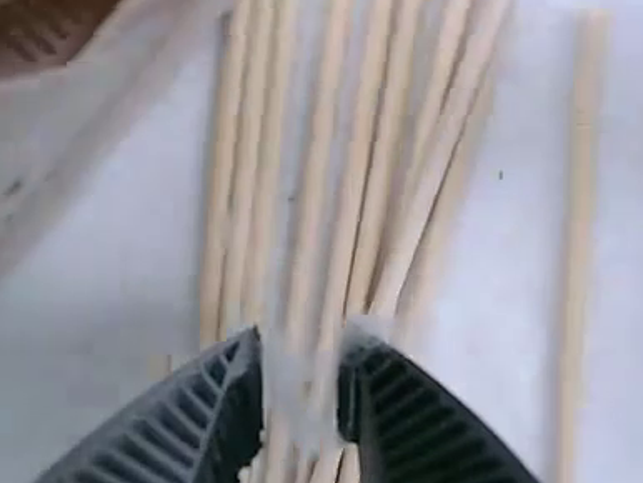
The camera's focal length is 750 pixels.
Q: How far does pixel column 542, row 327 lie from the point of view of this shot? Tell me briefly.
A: The distance between the lens and pixel column 542, row 327 is 0.198 m.
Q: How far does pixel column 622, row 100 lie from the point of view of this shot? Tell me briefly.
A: The distance between the lens and pixel column 622, row 100 is 0.179 m.
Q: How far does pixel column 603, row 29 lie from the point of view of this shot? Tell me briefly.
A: The distance between the lens and pixel column 603, row 29 is 0.175 m.
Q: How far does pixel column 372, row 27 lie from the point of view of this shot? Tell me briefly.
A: The distance between the lens and pixel column 372, row 27 is 0.175 m.
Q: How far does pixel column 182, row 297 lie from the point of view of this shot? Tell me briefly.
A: The distance between the lens and pixel column 182, row 297 is 0.201 m.
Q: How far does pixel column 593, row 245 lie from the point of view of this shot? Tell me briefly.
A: The distance between the lens and pixel column 593, row 245 is 0.190 m.
